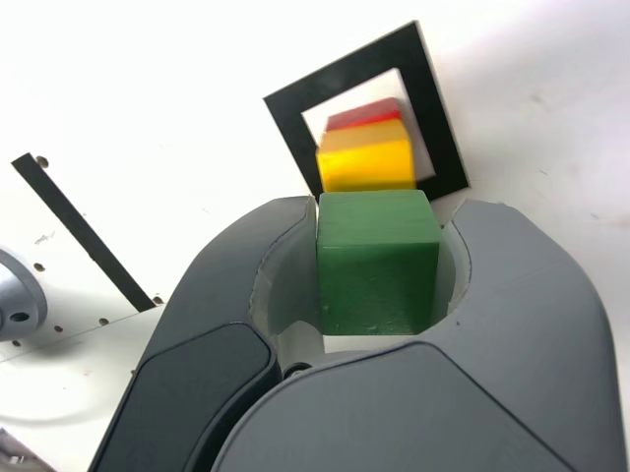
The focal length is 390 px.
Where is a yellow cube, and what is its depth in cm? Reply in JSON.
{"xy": [364, 164], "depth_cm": 16.8}
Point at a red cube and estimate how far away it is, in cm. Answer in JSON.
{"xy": [362, 114], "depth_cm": 21.5}
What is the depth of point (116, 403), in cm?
40.4
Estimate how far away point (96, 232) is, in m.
0.299
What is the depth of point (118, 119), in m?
0.253
